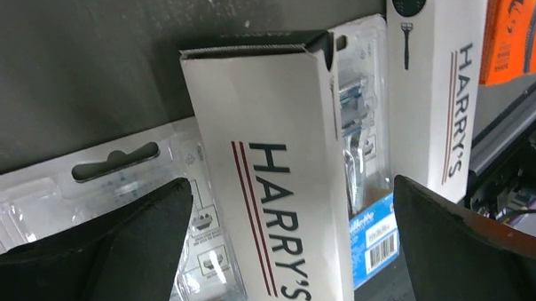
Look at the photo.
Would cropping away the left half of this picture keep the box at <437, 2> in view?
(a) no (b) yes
b

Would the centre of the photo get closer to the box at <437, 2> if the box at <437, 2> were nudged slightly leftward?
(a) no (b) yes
b

